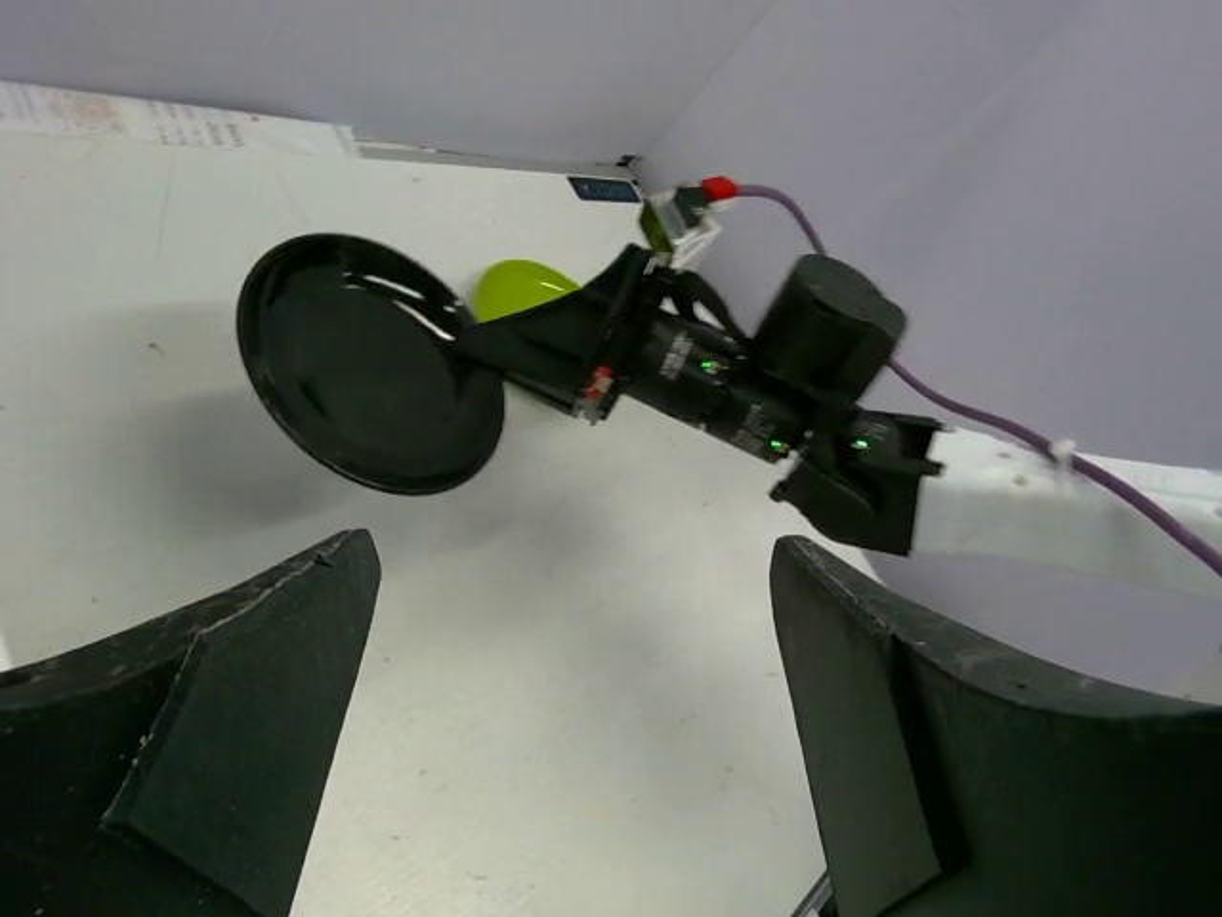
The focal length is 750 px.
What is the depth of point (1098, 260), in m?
0.66
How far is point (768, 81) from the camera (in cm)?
82.8
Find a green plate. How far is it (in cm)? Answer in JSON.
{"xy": [510, 287], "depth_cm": 66.1}
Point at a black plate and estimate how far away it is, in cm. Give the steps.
Pixel: (346, 325)
Opposite edges: (264, 256), (479, 471)
Span in the image = sqrt((479 - 264)^2 + (471 - 256)^2) = 304 px
Actual span: about 14.7 cm
Distance from the camera = focal length * actual span / span in the image = 750 * 14.7 / 304 = 36.3 cm
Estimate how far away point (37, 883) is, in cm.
6.6
